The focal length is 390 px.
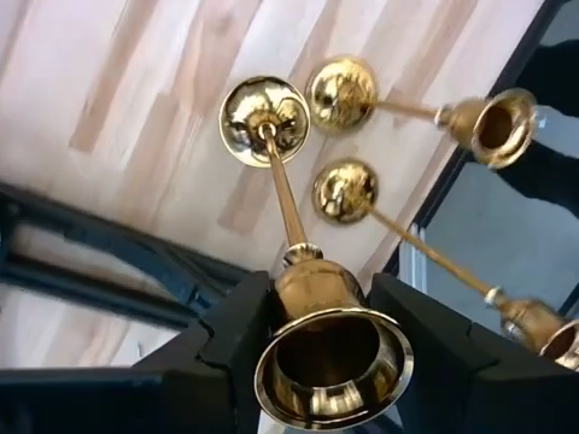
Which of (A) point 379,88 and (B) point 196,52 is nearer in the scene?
(B) point 196,52

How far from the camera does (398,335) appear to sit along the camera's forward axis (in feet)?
0.265

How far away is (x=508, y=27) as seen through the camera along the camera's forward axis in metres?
0.366

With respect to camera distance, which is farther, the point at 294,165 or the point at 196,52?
the point at 294,165

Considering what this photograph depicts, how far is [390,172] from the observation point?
386 millimetres

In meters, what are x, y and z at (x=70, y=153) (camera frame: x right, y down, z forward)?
(-0.170, -0.049, 0.301)

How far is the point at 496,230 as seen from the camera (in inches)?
63.79

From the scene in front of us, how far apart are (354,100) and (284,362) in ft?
0.936

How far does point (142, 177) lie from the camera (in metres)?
0.323

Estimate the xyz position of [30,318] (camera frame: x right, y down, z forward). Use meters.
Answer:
(-0.224, 0.088, 0.333)

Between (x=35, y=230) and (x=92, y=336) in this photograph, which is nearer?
(x=35, y=230)

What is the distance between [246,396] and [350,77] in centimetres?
30.7

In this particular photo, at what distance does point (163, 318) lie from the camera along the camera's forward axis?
0.347 metres

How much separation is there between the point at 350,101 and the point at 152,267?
0.213 m

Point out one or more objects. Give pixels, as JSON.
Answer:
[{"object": "gold candle stick holder", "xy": [284, 206]}]

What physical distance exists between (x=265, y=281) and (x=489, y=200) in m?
1.662

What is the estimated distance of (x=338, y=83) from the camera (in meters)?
0.330

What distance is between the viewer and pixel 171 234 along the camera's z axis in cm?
34.6
